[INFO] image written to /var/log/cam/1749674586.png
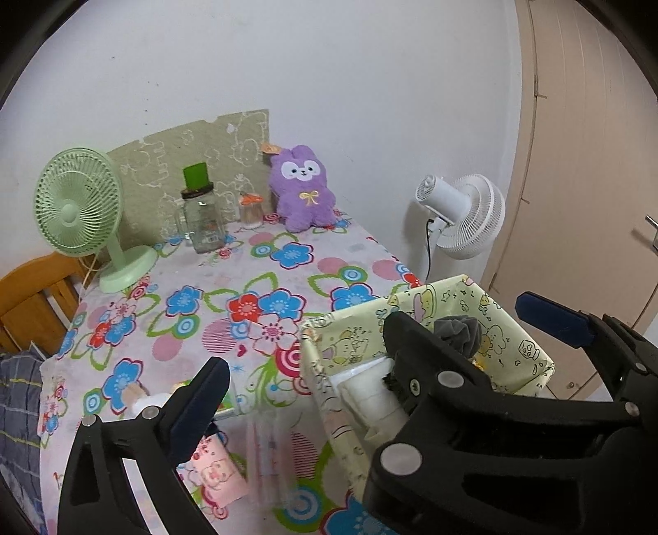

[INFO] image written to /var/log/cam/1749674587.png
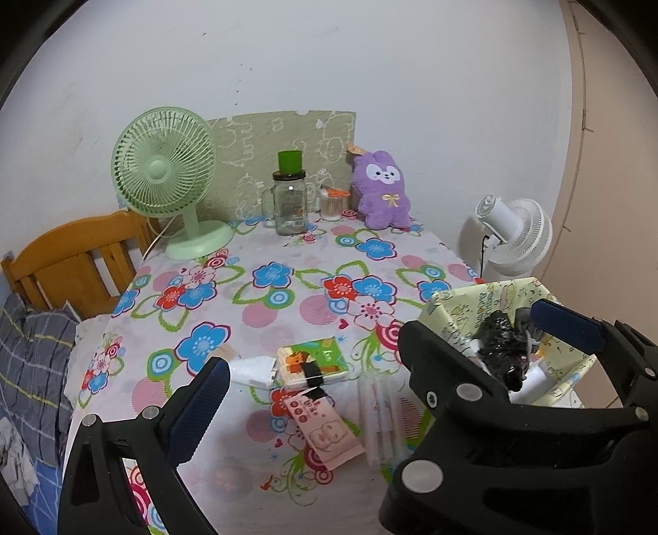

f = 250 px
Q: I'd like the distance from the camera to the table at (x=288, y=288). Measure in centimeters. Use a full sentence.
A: Measured from the camera, the table at (x=288, y=288) is 40.8 cm away.
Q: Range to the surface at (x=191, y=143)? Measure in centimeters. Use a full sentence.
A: The z-distance from the camera to the surface at (x=191, y=143) is 32.9 cm.
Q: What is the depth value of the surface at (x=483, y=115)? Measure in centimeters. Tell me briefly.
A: The surface at (x=483, y=115) is at a depth of 58.3 cm.
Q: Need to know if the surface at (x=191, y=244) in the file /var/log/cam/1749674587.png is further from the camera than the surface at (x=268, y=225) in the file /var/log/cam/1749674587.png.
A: no
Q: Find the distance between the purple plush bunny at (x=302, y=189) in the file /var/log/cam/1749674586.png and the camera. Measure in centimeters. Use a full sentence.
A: From the lens, the purple plush bunny at (x=302, y=189) in the file /var/log/cam/1749674586.png is about 52.7 cm away.
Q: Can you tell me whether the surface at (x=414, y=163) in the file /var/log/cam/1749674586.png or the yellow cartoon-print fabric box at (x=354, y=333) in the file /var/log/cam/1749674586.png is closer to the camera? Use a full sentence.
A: For the surface at (x=414, y=163) in the file /var/log/cam/1749674586.png versus the yellow cartoon-print fabric box at (x=354, y=333) in the file /var/log/cam/1749674586.png, closer to the camera is the yellow cartoon-print fabric box at (x=354, y=333) in the file /var/log/cam/1749674586.png.
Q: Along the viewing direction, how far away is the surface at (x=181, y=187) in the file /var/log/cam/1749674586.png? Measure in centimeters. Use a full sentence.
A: Measured from the camera, the surface at (x=181, y=187) in the file /var/log/cam/1749674586.png is 51.4 cm away.
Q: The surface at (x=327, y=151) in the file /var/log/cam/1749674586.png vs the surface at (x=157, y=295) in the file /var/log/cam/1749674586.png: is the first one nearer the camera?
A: no
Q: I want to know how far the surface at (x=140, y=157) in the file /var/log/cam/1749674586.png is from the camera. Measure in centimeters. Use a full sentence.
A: The image puts the surface at (x=140, y=157) in the file /var/log/cam/1749674586.png at a depth of 41.6 cm.
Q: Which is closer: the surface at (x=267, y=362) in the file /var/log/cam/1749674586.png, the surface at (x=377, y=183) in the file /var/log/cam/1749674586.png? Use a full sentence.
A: Between the surface at (x=267, y=362) in the file /var/log/cam/1749674586.png and the surface at (x=377, y=183) in the file /var/log/cam/1749674586.png, the one closer to the camera is the surface at (x=267, y=362) in the file /var/log/cam/1749674586.png.
